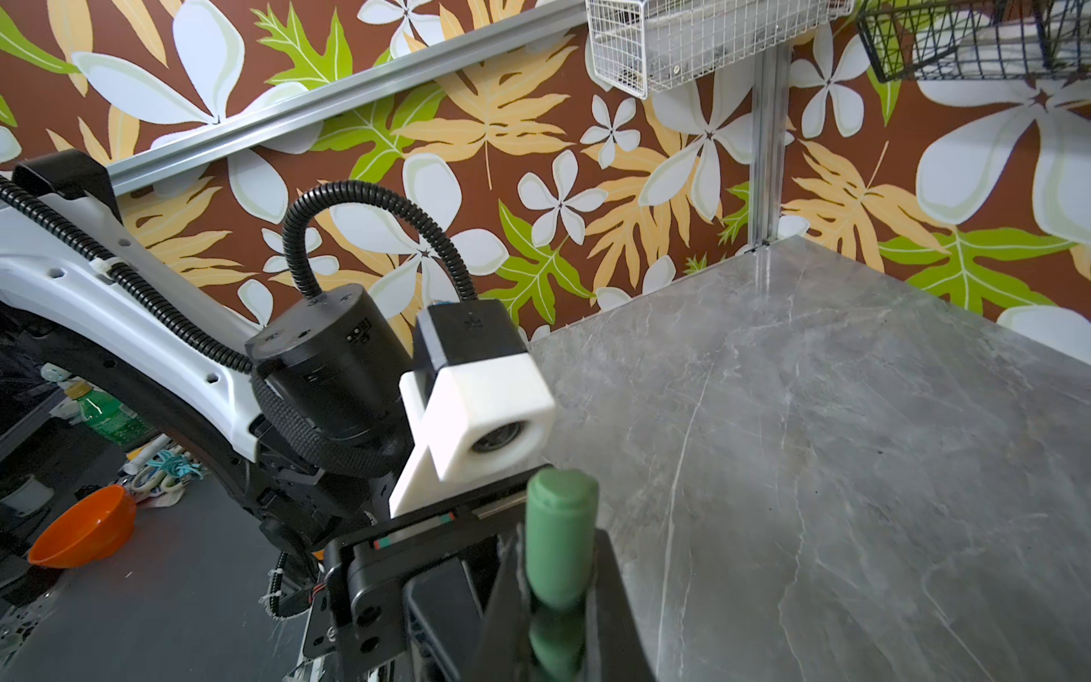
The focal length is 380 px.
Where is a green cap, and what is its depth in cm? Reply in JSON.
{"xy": [562, 493], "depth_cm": 6.7}
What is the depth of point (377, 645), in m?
0.14
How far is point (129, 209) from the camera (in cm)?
48.4
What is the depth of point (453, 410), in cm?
10.4
